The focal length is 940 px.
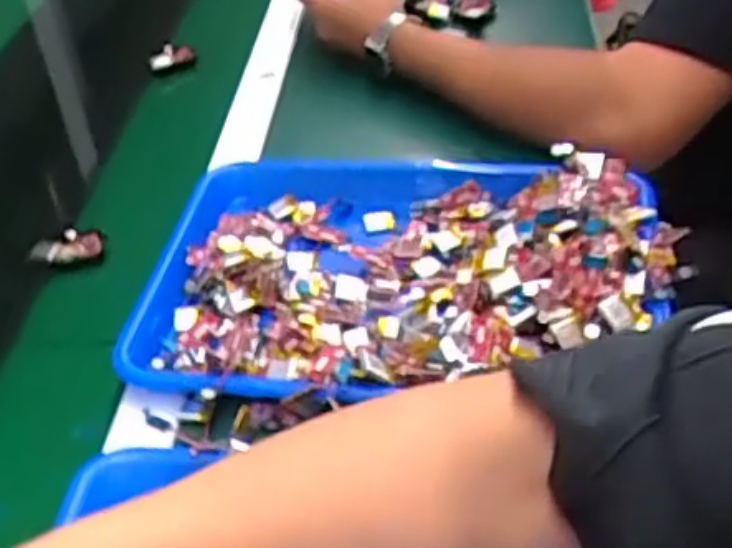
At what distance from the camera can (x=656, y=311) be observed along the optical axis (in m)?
0.57

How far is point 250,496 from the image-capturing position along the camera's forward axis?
37.0 centimetres

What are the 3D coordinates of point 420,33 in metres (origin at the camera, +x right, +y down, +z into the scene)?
(0.045, -0.204, 0.808)

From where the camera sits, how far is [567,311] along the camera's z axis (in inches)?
22.22

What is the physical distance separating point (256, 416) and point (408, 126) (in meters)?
0.38

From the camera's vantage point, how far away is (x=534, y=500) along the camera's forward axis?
1.182 ft

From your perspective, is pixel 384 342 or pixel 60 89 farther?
pixel 60 89

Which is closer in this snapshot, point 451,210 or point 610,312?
point 610,312

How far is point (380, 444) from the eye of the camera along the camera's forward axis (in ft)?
1.21

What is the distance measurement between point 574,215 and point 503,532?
0.30 m

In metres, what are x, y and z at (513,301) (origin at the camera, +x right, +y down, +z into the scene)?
(0.088, 0.017, 0.580)

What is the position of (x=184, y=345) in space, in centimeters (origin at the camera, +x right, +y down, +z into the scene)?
(-11.6, 4.6, 59.5)

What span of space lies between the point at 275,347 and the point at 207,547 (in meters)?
0.22

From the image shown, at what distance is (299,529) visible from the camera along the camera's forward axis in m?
0.37

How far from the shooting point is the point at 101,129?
1535mm

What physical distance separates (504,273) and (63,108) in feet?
3.55

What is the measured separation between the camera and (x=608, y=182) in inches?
25.77

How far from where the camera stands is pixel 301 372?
54.9cm

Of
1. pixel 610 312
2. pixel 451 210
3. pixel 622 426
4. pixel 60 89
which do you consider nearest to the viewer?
pixel 622 426

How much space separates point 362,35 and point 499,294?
36.7cm

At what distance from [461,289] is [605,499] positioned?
30.2 cm

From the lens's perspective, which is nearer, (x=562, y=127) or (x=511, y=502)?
(x=511, y=502)

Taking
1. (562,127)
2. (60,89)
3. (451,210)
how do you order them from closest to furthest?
1. (451,210)
2. (562,127)
3. (60,89)
